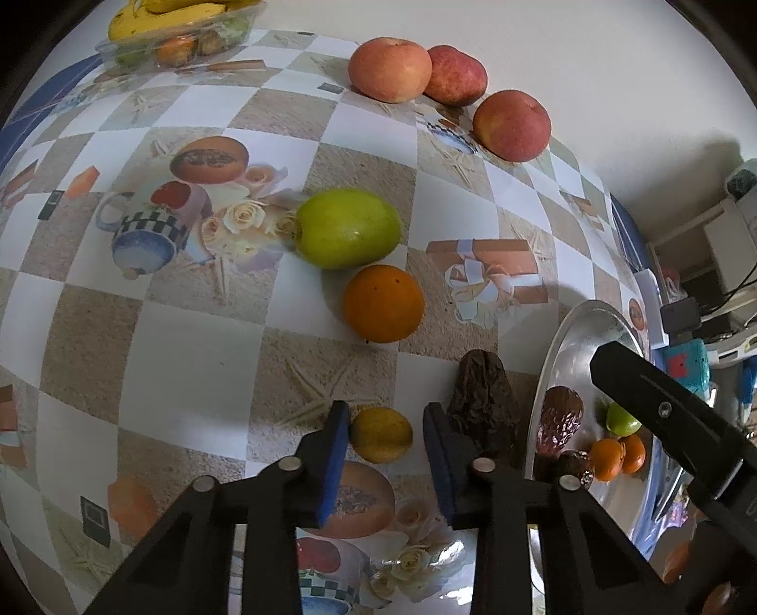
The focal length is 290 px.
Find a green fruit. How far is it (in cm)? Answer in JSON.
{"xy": [345, 227], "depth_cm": 11.4}
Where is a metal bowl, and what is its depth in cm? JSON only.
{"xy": [592, 323], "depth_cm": 18.7}
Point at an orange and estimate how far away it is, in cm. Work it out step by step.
Location: (382, 302)
Opposite edges: (355, 275), (412, 332)
Size in the image = sqrt((412 - 355)**2 + (332 - 275)**2) = 81 px
True size ~ 3.5 cm
Distance from the camera = focal length * true size / size in the image = 290 * 3.5 / 81 = 12.5 cm
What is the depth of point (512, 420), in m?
0.127
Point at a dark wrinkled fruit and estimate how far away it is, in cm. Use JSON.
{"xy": [561, 410], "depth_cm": 14.6}
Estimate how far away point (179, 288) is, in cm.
11.4
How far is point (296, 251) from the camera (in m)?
0.139
